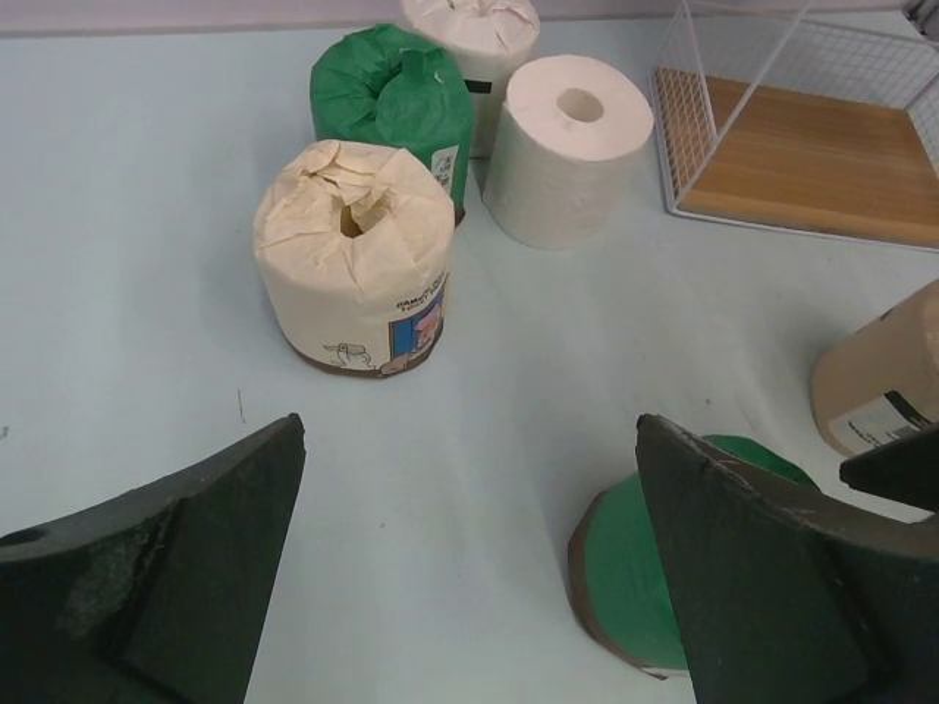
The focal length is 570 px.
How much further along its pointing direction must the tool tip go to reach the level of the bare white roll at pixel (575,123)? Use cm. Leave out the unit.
30.0

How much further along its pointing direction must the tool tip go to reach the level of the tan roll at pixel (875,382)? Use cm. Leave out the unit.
14.9

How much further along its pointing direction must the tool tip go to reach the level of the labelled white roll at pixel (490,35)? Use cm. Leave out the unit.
36.5

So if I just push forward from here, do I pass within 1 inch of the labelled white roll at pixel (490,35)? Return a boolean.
False

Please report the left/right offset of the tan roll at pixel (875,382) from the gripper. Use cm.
right 27.5

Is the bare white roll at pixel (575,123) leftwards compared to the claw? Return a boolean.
False

